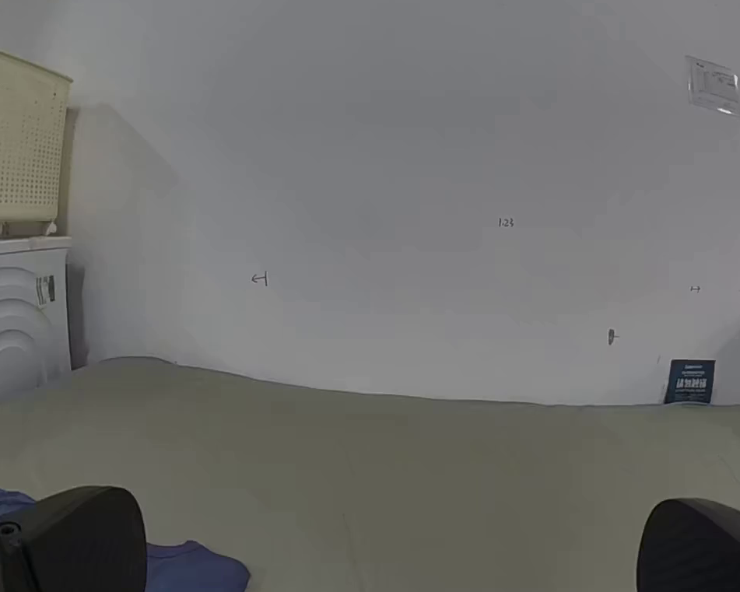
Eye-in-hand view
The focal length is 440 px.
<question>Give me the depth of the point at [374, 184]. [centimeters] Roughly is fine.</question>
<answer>111 centimeters, roughly.</answer>
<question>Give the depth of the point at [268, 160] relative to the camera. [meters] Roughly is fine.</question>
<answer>About 1.13 meters from the camera.</answer>
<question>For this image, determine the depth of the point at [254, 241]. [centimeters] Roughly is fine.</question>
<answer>Maybe 116 centimeters.</answer>
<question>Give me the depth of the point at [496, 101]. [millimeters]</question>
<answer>Looks like 1055 millimeters.</answer>
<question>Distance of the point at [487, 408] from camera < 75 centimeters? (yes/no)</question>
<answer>no</answer>
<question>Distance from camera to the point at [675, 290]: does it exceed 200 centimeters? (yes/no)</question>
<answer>no</answer>
